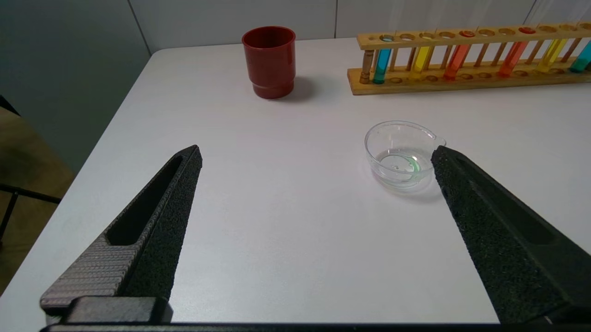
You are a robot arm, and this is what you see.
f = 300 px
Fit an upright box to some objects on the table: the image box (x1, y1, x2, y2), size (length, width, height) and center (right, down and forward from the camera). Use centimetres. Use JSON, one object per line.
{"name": "clear glass bowl", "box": [365, 121, 446, 191], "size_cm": [8.7, 8.3, 3.9], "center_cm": [12.5, -1.2, 36.4]}

